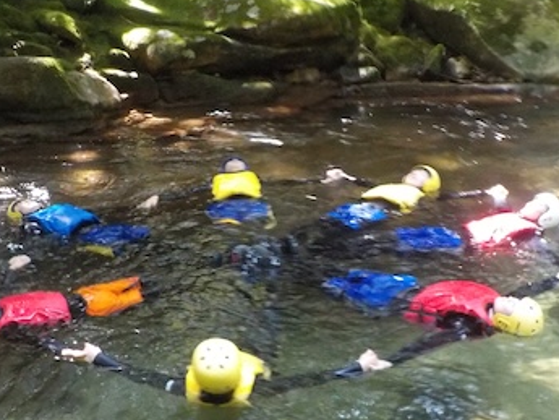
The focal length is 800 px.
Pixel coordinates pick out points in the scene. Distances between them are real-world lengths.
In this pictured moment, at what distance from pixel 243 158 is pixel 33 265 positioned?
2.74m

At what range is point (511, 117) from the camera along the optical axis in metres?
9.07

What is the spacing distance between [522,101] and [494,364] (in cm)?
615

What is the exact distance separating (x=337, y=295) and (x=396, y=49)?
6.30m

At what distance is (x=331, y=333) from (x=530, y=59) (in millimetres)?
7013

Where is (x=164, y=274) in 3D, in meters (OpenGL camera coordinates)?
(-0.77, -0.44, -5.35)

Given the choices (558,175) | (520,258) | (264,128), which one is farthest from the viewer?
(264,128)

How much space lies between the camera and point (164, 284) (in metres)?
5.22

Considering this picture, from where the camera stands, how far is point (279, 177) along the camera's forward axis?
7.23 metres

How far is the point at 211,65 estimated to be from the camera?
9.28m

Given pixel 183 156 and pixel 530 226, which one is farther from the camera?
pixel 183 156

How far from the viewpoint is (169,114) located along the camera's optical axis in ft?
29.6

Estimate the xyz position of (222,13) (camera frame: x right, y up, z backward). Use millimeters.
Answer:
(-654, 2259, -9364)

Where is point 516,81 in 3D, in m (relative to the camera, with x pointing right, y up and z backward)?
(3.02, 1.63, -10.27)

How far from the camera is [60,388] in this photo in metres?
4.13

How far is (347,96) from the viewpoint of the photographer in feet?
32.3

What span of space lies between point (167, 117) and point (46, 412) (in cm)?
537

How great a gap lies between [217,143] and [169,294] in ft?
10.8

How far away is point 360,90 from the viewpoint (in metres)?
9.95

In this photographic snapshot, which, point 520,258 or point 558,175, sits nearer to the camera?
point 520,258

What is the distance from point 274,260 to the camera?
17.8ft

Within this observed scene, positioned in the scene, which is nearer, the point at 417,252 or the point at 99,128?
the point at 417,252

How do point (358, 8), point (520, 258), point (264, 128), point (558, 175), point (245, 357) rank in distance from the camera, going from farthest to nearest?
point (358, 8), point (264, 128), point (558, 175), point (520, 258), point (245, 357)
